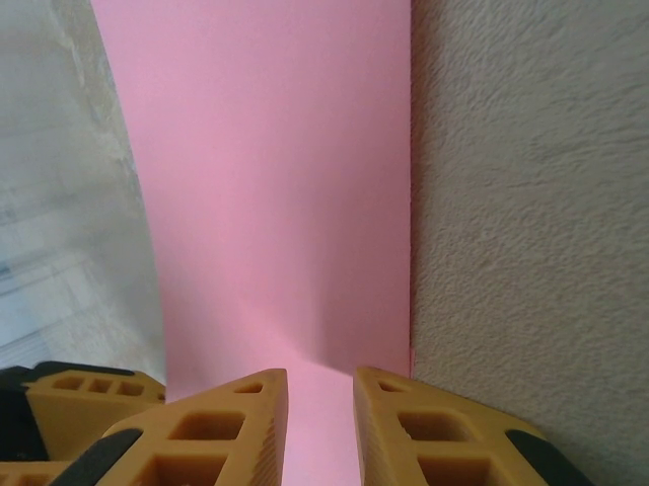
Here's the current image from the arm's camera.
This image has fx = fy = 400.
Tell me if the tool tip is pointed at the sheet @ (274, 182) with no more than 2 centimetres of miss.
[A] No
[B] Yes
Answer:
[A]
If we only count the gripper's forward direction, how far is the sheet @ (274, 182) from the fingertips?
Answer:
1.7 centimetres
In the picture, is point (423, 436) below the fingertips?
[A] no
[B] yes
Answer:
[B]
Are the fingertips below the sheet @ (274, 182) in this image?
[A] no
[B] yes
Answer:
[B]
